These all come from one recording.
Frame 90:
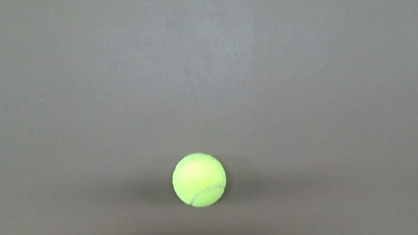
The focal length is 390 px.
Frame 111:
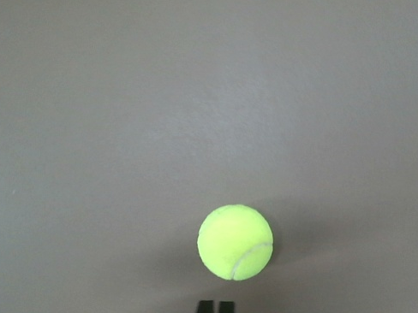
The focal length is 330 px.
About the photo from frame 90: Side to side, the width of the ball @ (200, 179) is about 66 mm.
